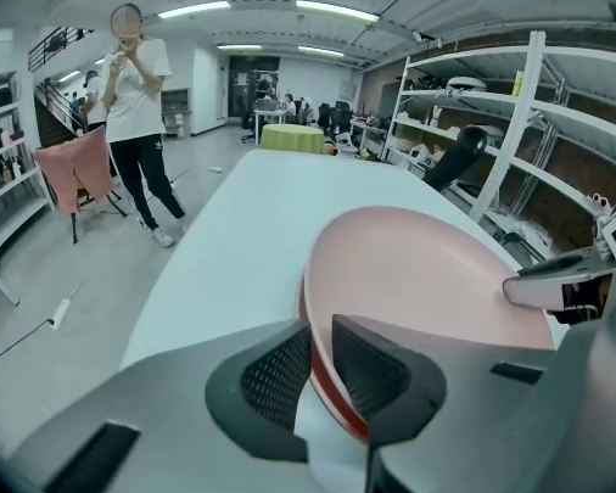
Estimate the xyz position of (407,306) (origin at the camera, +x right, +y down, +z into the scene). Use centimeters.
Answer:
(9.5, 6.0, 16.3)

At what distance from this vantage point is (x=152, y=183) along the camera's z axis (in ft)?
3.70

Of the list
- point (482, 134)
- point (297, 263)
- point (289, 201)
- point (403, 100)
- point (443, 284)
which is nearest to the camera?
point (443, 284)

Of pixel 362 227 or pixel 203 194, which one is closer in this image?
pixel 362 227

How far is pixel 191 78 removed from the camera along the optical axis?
3191 mm

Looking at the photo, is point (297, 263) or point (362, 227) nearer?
point (362, 227)

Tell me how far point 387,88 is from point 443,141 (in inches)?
75.47

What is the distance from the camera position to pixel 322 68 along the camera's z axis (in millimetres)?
4563

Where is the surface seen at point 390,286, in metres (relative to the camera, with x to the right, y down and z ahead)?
(0.081, 0.042, 0.173)

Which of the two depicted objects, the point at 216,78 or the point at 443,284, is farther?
the point at 216,78

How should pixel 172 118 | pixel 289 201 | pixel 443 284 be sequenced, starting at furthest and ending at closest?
pixel 172 118 → pixel 289 201 → pixel 443 284

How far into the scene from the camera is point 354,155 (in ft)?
7.22

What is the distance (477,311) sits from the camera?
0.15 metres

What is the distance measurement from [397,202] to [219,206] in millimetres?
380

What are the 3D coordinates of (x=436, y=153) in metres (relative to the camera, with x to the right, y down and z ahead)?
(1.348, -0.950, 1.515)

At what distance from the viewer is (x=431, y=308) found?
0.523ft

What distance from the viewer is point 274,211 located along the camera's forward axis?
31.3 cm

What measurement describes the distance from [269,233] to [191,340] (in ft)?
0.55

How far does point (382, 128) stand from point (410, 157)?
2346 mm

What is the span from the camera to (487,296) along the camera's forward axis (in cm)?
14.8

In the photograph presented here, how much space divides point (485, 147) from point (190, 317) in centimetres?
167.4

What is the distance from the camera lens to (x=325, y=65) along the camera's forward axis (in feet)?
14.69

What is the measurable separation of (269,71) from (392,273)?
7.74 metres
